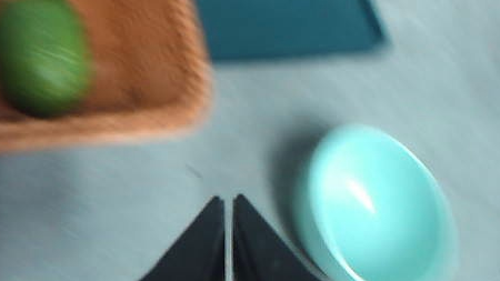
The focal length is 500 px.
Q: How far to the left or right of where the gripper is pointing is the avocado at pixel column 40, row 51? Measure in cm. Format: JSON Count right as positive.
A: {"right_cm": -10.5}
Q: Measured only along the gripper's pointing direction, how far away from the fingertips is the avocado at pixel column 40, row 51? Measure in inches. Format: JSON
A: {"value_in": 6.4}
